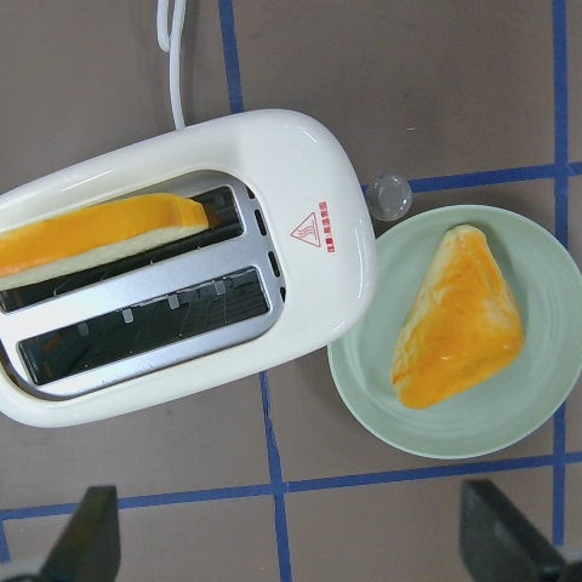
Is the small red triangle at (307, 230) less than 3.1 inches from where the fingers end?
no
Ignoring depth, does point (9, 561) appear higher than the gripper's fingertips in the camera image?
No.
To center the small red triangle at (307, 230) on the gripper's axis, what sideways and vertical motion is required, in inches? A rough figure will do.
Go 1 inch right and 3 inches up.
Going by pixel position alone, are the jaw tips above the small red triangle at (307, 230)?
No.
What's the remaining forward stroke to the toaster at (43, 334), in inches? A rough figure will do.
That'd be 5 inches.
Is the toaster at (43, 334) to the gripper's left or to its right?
From what I can see, left.
